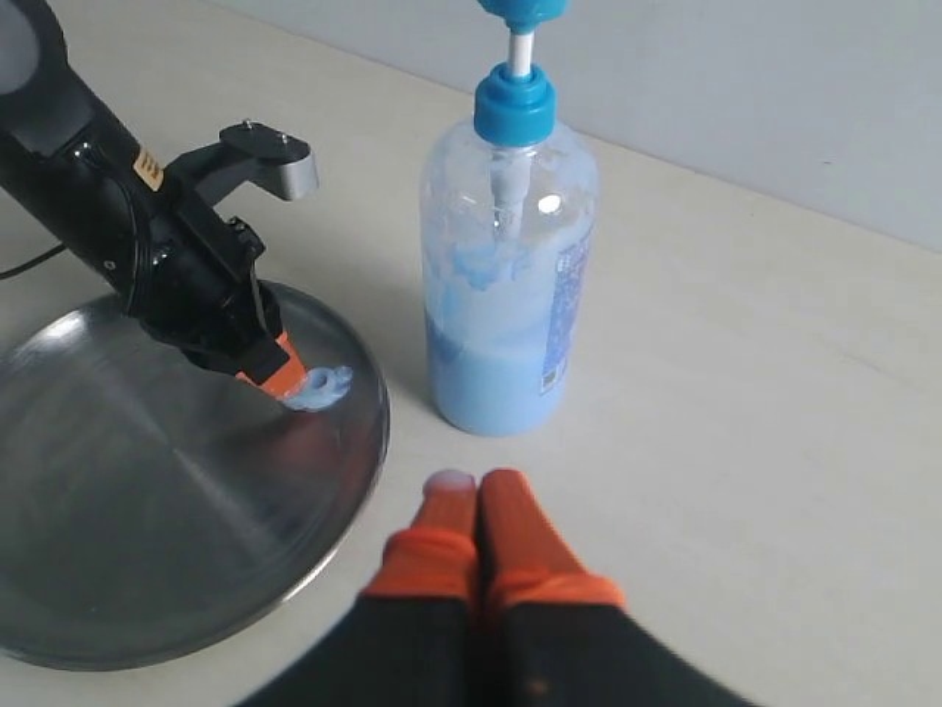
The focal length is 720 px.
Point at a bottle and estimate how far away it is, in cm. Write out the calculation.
Position in the image: (508, 265)
Opposite edges: (420, 217), (595, 217)
Apparent size = 595 - 420 = 175 px
Physical size ≈ 8.7 cm
Depth = focal length * physical size / apparent size = 720 * 8.7 / 175 = 35.8 cm
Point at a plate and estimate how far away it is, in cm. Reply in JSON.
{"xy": [133, 500], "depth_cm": 42.2}
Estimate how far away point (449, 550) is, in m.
0.091
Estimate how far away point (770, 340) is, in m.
0.513
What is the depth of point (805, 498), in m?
0.430
